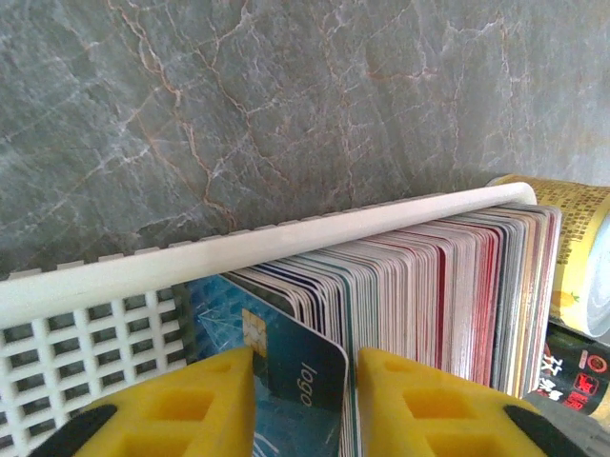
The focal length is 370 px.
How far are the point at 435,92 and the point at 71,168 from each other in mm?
148

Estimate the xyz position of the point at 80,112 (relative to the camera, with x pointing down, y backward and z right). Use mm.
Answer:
(-29, -96, -59)

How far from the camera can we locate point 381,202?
16.6 cm

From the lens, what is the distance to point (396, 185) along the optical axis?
16.9 centimetres

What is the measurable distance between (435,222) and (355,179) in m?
0.040

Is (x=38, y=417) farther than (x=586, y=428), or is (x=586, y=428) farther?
(x=586, y=428)

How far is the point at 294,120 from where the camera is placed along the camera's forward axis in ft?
0.433

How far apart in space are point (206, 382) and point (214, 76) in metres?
0.087

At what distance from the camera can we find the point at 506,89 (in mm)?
201

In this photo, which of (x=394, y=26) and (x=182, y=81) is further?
(x=394, y=26)

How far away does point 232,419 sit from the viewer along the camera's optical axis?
62 mm

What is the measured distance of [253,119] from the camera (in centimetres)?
12.3

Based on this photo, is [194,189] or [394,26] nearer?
[194,189]

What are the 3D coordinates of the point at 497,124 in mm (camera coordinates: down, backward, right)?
(-56, -203, 103)

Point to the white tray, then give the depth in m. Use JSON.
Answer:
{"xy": [238, 252], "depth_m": 0.088}

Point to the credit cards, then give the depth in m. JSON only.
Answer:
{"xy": [429, 276], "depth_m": 0.104}

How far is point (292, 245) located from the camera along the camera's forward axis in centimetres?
9.4

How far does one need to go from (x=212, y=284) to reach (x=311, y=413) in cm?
4.0

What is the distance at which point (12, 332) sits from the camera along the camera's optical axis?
0.094m
